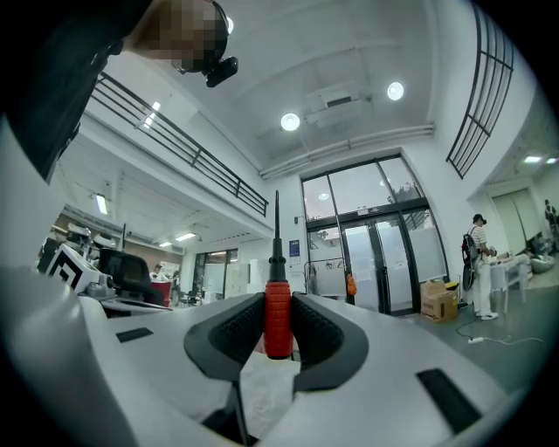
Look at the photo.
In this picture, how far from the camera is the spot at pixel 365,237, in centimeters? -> In camera coordinates, the spot at pixel 365,237 has a depth of 302.9 cm.
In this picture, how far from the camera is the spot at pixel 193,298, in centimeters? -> In camera coordinates, the spot at pixel 193,298 has a depth of 403.8 cm.
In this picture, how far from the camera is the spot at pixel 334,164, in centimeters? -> In camera coordinates, the spot at pixel 334,164 has a depth of 385.1 cm.
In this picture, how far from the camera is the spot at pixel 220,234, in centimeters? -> In camera coordinates, the spot at pixel 220,234 has a depth of 435.3 cm.
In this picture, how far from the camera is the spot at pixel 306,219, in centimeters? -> In camera coordinates, the spot at pixel 306,219 has a depth of 391.2 cm.
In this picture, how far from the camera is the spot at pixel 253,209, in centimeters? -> In camera coordinates, the spot at pixel 253,209 has a depth of 344.6 cm.
